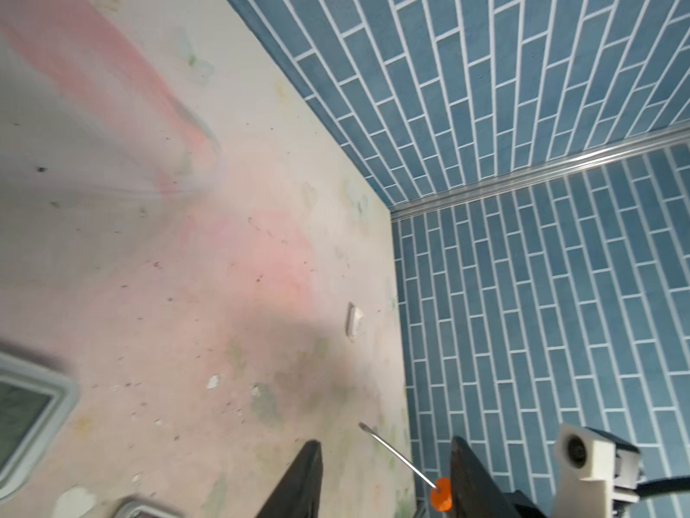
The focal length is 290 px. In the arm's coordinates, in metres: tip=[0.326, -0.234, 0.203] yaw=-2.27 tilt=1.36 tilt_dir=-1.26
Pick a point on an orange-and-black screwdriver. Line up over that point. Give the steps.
Orange-and-black screwdriver: at (441, 491)
Going straight down, the gripper lands at: (48, 457)
Gap right in the picture ≈ 0.117 m
Gap up in the picture ≈ -0.019 m
Picture right, in the arm's axes = (cos(yaw), sin(yaw)) = (cos(-2.27), sin(-2.27)) = (-0.644, -0.765)
Picture up, in the arm's axes = (-sin(yaw), cos(yaw)) = (0.765, -0.644)
Move = gap right * picture right + gap up * picture up = 0.117 * (-0.644, -0.765) + (-0.019) * (0.765, -0.644) = (-0.090, -0.077) m
Target = tip + move = (0.326, -0.234) + (-0.090, -0.077) = (0.236, -0.311) m
Distance to move = sqrt((-0.090)^2 + (-0.077)^2) = 0.118 m
Lined up before moving (within 0.02 m)? 0.118 >= 0.02, so no
